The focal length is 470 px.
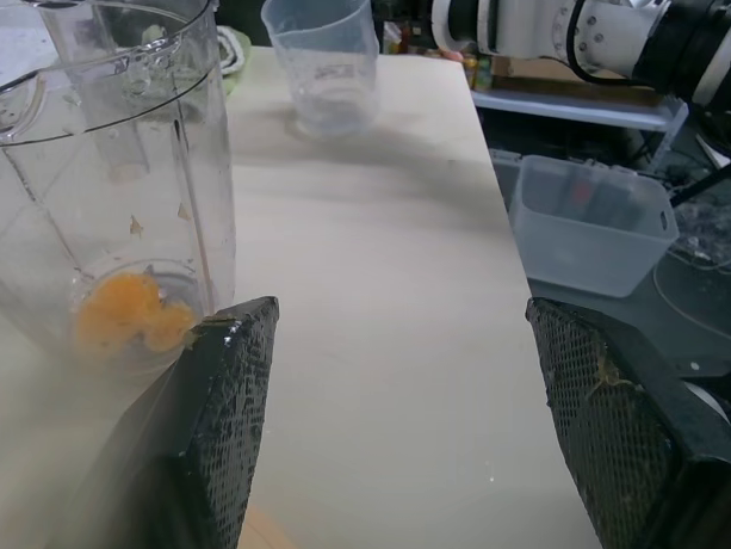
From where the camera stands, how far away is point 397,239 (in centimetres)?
35.3

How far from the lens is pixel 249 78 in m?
0.543

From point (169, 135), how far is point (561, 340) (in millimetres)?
136

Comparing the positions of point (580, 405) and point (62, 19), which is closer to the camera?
point (580, 405)

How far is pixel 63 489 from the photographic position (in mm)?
216

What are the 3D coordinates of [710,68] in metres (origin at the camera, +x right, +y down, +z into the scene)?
(0.216, -0.129, 0.293)

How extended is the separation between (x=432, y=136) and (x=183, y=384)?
0.445m

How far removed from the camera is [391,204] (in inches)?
15.11

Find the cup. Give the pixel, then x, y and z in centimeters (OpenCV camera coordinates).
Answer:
(322,54), at (-3.5, -17.8, 37.7)

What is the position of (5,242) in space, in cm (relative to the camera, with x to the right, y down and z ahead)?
(-11.5, -1.0, 14.7)

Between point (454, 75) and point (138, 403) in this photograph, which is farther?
point (454, 75)

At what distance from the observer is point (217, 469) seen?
0.205 ft

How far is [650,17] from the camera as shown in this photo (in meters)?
0.300

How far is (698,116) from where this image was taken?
0.325 m

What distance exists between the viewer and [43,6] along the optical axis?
0.199 m

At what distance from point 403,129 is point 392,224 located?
15.7 cm

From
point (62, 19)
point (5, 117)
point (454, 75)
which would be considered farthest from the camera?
point (454, 75)

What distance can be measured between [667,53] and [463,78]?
31.2 centimetres
